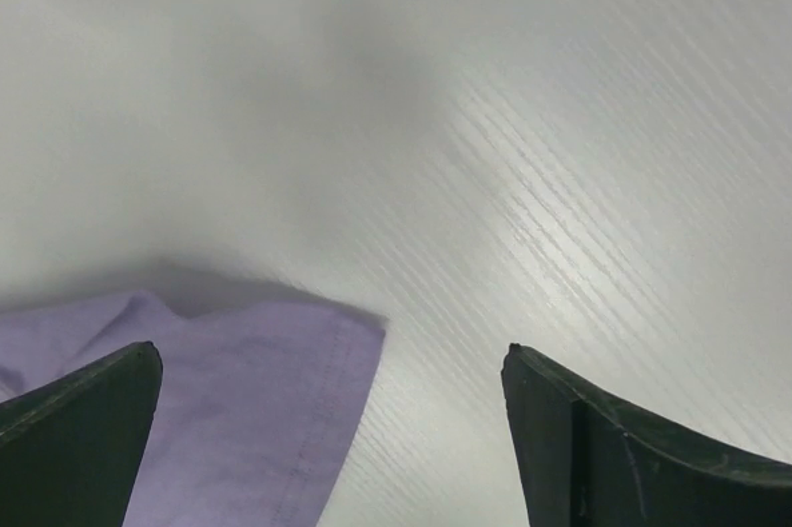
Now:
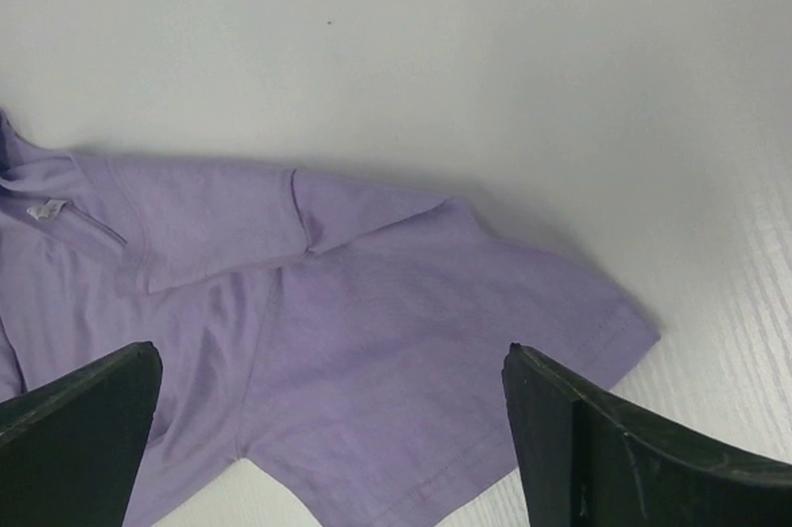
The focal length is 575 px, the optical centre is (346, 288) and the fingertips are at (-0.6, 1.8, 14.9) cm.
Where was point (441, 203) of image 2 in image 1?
[130, 301]
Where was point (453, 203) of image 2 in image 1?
[141, 296]
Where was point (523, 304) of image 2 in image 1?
[258, 353]
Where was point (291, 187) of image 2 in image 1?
out of view
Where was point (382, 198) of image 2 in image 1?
[67, 319]
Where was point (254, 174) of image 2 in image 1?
out of view
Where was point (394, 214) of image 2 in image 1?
[88, 330]
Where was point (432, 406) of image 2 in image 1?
[227, 483]
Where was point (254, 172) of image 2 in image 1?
out of view
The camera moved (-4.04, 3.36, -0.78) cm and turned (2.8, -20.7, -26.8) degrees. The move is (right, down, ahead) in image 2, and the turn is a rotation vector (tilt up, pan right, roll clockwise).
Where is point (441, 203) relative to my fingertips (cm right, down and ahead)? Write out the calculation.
In image 1: (130, 301)
Lens distortion: small
With the camera's turn undone = (130, 301) rotated by (-2.8, 20.7, 26.8) degrees = (350, 280)
Parallax in x = 350 - 441 = -91 px
Pixels from centre = 350 - 346 = 4 px
Depth = (focal length * move right - pixels from centre * move ahead) / parallax = (575 * (-4.04) - 4 * (-0.78)) / (-91) = (-2323 - (-3.12)) / (-91) = -2319.88 / (-91) = 25.5 cm
Right of the camera = (x - centre x) * depth / focal length = (441 - 346) * 25.5 / 575 = 4.2 cm
Down from the camera = (y - centre y) * depth / focal length = (203 - 288) * 25.5 / 575 = -3.8 cm
Offset = (right, down, depth) - fingertips = (4.2, -3.8, 25.5) - (-0.6, 1.8, 14.9) = (4.8, -5.6, 10.6) cm
If I closed now, would that point be between the fingertips? no
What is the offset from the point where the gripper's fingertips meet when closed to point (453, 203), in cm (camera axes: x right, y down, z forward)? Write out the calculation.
In image 1: (141, 296)
Lens distortion: small
With the camera's turn undone = (141, 296) rotated by (-2.8, 20.7, 26.8) degrees = (361, 281)
Parallax in x = 361 - 453 = -92 px
Pixels from centre = 361 - 346 = 15 px
Depth = (focal length * move right - pixels from centre * move ahead) / parallax = (575 * (-4.04) - 15 * (-0.78)) / (-92) = (-2323 - (-11.7)) / (-92) = -2311.3 / (-92) = 25.1 cm
Right of the camera = (x - centre x) * depth / focal length = (453 - 346) * 25.1 / 575 = 4.7 cm
Down from the camera = (y - centre y) * depth / focal length = (203 - 288) * 25.1 / 575 = -3.7 cm
Offset = (right, down, depth) - fingertips = (4.7, -3.7, 25.1) - (-0.6, 1.8, 14.9) = (5.3, -5.5, 10.2) cm
If I closed now, would that point be between the fingertips? no
